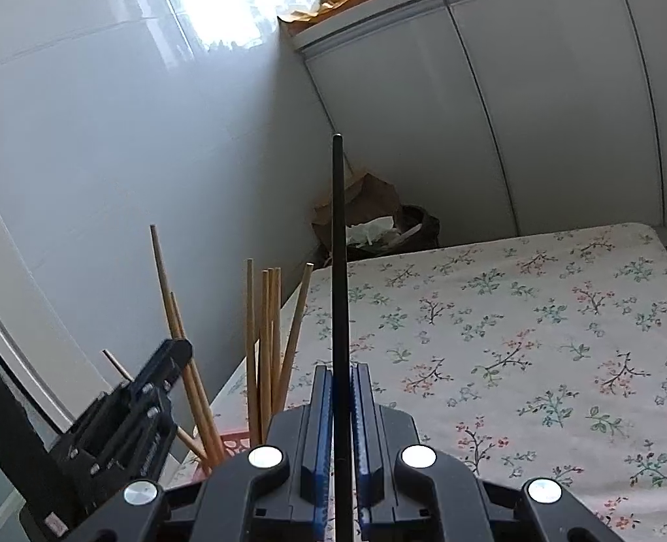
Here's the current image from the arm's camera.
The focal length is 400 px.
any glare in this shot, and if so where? Yes, on the wall at top left.
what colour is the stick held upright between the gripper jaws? The stick in the jaws is black.
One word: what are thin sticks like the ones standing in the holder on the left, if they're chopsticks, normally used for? Eating
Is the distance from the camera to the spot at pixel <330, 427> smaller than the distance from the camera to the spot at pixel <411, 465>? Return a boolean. false
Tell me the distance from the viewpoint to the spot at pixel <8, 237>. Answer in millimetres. 305mm
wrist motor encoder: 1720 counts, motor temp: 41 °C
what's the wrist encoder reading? 1720 counts
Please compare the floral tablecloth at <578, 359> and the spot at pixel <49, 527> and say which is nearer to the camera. the spot at pixel <49, 527>
